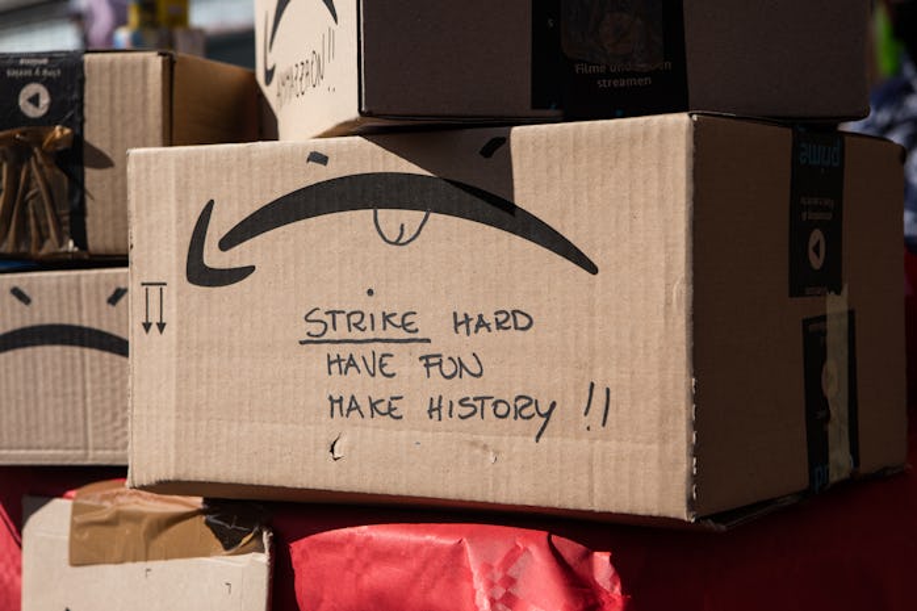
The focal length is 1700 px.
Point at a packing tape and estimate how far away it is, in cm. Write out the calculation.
Position in the image: (837, 385)
Endpoints: (840, 480), (845, 285)
Span in pixels = √((845 - 840)² + (480 - 285)²) = 195 px
Real span ≈ 12.2 cm
Distance from the camera = focal length · real span / span in pixels = 1700 · 12.2 / 195 = 106.4 cm
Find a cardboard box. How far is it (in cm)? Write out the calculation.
Position in the image: (523, 314)
Endpoints: (134, 325), (901, 309)
Span in pixels = √((901 - 134)² + (325 - 309)²) = 767 px
Real span ≈ 45.3 cm
Distance from the camera = focal length · real span / span in pixels = 1700 · 45.3 / 767 = 100.4 cm
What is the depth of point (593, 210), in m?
0.96
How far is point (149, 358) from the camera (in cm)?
108.1
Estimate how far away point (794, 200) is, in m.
1.02
